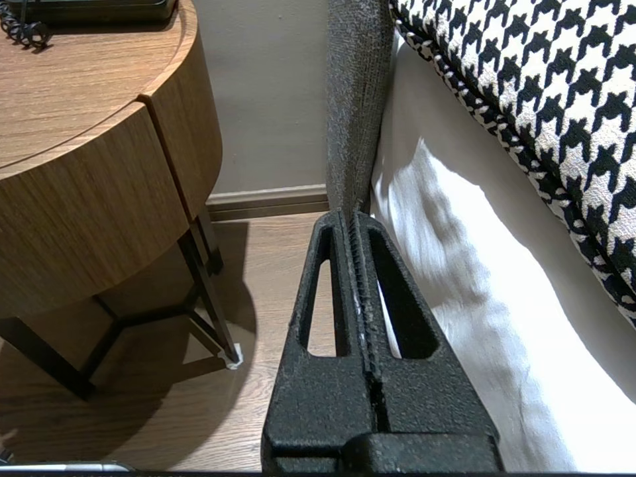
Input: Please report the distance between the lens and the surface at [107, 254]. No need to be exact. Spell it out.
Output: Thirty-eight centimetres.
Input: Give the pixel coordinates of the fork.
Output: No fork visible.
Input: Give me the direct distance from the bed at [459, 298] to the surface at [189, 72]. No need to be exact. Spell it out.
Output: Thirty-one centimetres.
